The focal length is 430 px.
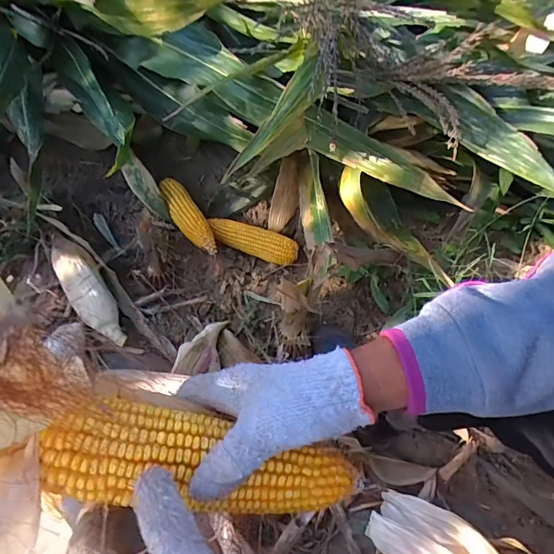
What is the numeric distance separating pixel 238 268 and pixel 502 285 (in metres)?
0.630

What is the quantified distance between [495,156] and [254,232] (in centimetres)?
45.2

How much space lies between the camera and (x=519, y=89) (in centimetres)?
68.6

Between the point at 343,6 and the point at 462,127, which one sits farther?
the point at 462,127

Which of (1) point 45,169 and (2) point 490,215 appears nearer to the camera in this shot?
(2) point 490,215

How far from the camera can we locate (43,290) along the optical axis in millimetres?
856

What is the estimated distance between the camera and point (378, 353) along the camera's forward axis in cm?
30.0

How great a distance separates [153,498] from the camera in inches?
9.15

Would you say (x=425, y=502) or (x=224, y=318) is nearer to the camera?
(x=425, y=502)

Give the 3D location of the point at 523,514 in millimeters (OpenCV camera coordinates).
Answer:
(393, 379, 692)

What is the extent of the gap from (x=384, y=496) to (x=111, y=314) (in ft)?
1.795

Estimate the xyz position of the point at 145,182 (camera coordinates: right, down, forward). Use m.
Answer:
(-0.274, -0.198, 0.905)

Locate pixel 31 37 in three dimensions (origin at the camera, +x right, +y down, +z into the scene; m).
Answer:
(-0.516, -0.505, 0.914)

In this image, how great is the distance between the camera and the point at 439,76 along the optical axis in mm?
680

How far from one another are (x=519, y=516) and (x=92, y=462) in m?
0.717

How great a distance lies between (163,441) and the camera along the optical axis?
26.3 centimetres

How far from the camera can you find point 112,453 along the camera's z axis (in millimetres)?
251

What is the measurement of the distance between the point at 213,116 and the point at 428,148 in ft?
1.443

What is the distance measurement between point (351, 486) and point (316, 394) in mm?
89

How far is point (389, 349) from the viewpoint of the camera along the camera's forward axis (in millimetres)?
303

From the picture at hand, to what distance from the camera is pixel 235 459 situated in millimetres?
251

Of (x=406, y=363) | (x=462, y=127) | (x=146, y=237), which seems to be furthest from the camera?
(x=146, y=237)

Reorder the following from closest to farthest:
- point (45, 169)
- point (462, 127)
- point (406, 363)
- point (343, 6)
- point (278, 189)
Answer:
1. point (406, 363)
2. point (343, 6)
3. point (462, 127)
4. point (278, 189)
5. point (45, 169)
